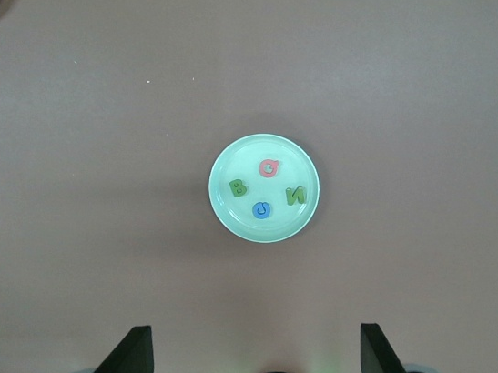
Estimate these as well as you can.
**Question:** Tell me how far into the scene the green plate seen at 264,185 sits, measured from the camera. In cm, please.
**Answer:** It's about 64.9 centimeters away.

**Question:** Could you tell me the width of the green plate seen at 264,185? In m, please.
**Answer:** roughly 0.197 meters

